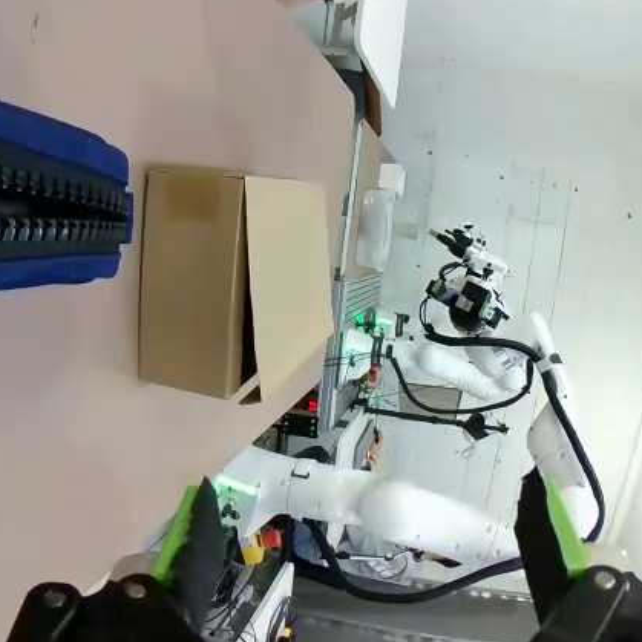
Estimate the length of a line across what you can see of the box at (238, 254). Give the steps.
True size: about 18.2 cm
Opposite edges: (233, 395), (241, 173)
Apparent size = sqrt((241 - 233)^2 + (395 - 173)^2) = 222 px
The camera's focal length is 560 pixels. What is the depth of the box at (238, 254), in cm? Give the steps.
Distance from the camera = focal length * true size / apparent size = 560 * 18.2 / 222 = 45.9 cm
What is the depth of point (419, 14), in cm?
255.1
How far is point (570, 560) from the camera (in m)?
0.098
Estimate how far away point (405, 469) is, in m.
3.803
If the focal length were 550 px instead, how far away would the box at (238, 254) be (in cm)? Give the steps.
Distance from the camera = focal length * true size / apparent size = 550 * 18.2 / 222 = 45.1 cm
